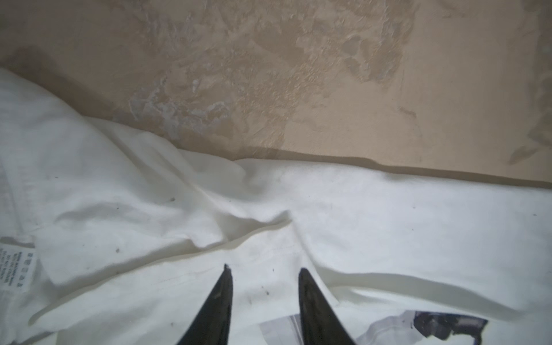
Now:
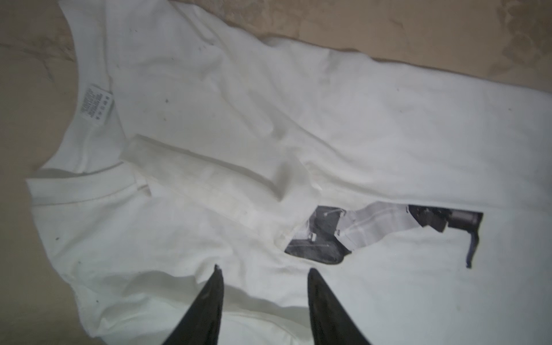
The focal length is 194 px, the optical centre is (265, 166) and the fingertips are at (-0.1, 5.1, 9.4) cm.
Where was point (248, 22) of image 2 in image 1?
[213, 131]
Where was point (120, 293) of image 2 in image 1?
out of view
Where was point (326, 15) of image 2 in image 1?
[319, 111]
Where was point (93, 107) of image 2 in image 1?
[10, 271]
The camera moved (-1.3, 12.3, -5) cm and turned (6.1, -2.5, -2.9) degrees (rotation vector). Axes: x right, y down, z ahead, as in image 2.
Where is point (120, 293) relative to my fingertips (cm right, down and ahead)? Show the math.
Match in image 1: out of view, so can't triangulate
Depth by eye ≈ 19.8 cm
Right of the camera ≈ -14.9 cm
Down from the camera ≈ 12.2 cm
From the fingertips = (right, down, depth) − fingertips = (-14.9, 12.2, 19.8) − (-0.1, 5.1, 9.4) = (-14.8, 7.1, 10.4) cm
Between the fingers? no
